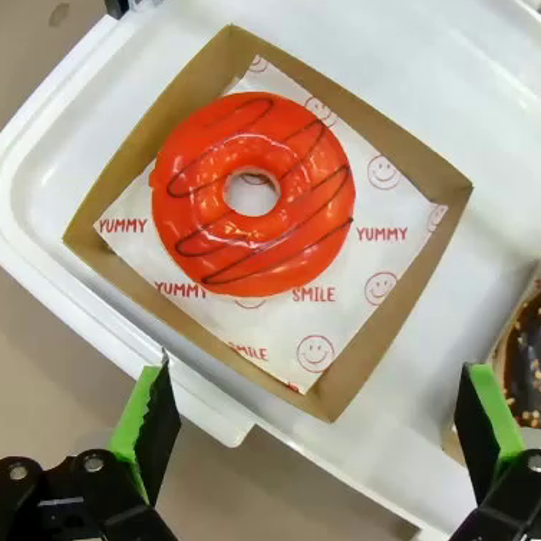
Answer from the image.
[request] What does the red glazed donut measure across? I need it in inches. Roughly is fine. Number only.
[reply] 3
